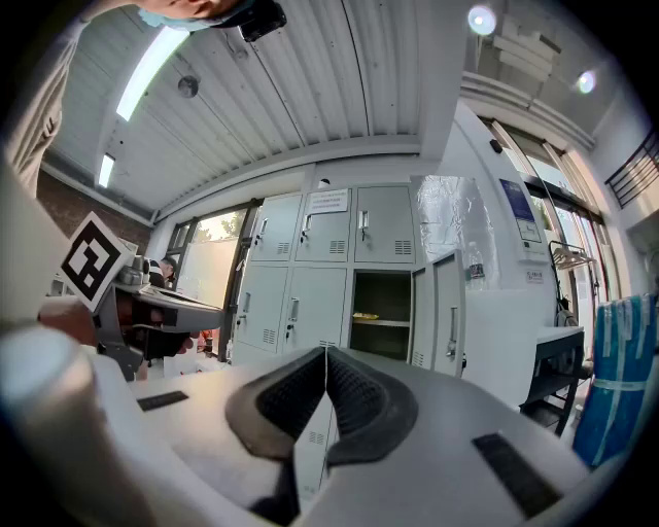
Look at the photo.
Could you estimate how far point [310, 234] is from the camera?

That's 761 millimetres.

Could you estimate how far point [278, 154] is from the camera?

That's 1569 millimetres.

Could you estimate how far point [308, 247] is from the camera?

That's 743 millimetres.

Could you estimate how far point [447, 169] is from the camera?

That's 1175 millimetres.

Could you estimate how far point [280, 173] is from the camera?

That's 1599 millimetres.

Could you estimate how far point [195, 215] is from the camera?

That's 2284 millimetres.

